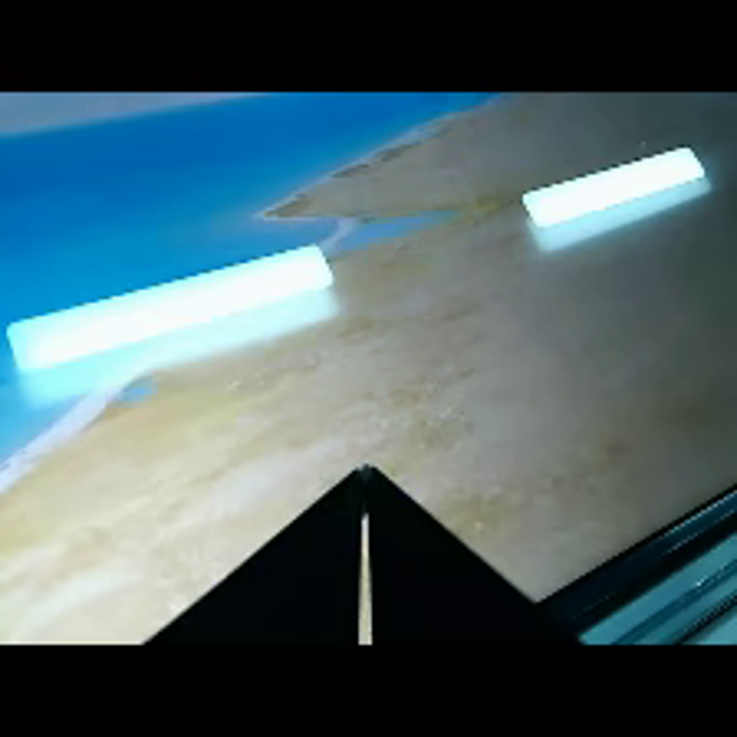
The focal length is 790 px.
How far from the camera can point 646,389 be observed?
616mm

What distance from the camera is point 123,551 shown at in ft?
1.488

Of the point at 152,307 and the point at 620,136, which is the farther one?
the point at 620,136

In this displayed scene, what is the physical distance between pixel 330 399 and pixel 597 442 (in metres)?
0.206

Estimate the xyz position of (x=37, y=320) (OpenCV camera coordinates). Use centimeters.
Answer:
(-18.8, -3.7, 48.4)

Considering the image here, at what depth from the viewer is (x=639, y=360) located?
0.626 metres

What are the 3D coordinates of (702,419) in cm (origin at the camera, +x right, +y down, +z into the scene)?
(28.2, 3.0, 62.3)

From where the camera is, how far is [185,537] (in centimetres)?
46.7

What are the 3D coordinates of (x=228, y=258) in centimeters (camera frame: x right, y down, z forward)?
(-7.9, -8.5, 54.2)

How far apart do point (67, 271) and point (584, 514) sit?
1.266 feet

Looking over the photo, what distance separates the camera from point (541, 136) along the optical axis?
68.1 cm

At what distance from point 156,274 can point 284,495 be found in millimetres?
168

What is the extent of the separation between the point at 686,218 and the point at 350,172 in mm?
312

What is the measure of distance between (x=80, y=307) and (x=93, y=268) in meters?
0.030

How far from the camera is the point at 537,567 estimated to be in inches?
20.91

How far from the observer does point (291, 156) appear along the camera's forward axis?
0.589 m

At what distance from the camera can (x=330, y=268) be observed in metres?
0.566

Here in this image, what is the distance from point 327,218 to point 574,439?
24.2cm

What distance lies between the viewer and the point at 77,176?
528mm
